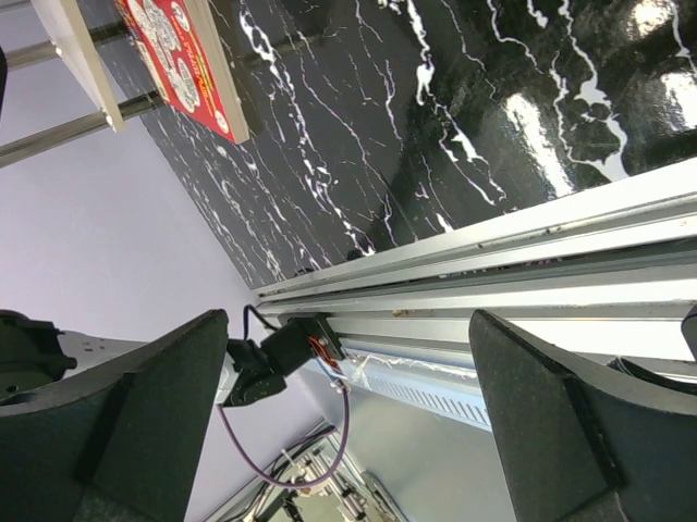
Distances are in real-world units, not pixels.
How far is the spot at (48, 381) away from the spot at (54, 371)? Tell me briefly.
Around 12 mm.
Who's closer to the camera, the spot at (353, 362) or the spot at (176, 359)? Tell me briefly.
The spot at (176, 359) is closest.
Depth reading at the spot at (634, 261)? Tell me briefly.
It's 178 mm away.
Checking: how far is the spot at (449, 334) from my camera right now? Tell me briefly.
The depth is 319 mm.
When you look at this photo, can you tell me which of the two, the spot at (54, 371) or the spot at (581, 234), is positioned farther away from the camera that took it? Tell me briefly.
My answer is the spot at (54, 371).
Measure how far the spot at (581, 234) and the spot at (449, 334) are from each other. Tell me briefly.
roughly 150 mm
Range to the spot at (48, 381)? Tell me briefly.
342 mm.
